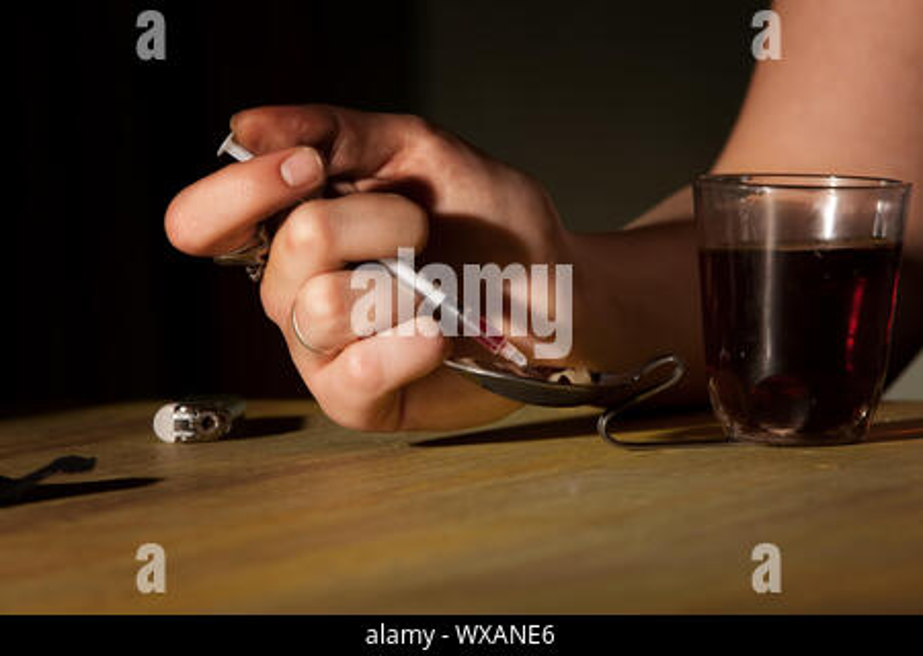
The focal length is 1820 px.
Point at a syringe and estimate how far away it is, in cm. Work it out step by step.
Position in the image: (423, 290)
Edges: (226, 142), (526, 363)
Apparent size = √((526 - 226)² + (363 - 142)²) = 373 px
Real size ≈ 12.2 cm
Depth = focal length · real size / apparent size = 1820 · 12.2 / 373 = 59.5 cm
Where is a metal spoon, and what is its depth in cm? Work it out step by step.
Position in the image: (581, 392)
Edges: (446, 363), (677, 382)
Apparent size = √((677 - 446)² + (382 - 363)²) = 232 px
Real size ≈ 7.6 cm
Depth = focal length · real size / apparent size = 1820 · 7.6 / 232 = 59.6 cm
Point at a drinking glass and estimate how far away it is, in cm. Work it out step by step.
Position in the image: (798, 302)
Edges: (792, 443), (803, 175)
Apparent size = √((803 - 792)² + (443 - 175)²) = 268 px
Real size ≈ 8.2 cm
Depth = focal length · real size / apparent size = 1820 · 8.2 / 268 = 55.7 cm
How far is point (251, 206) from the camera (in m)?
0.566
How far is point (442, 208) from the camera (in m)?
0.623
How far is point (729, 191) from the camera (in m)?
0.563
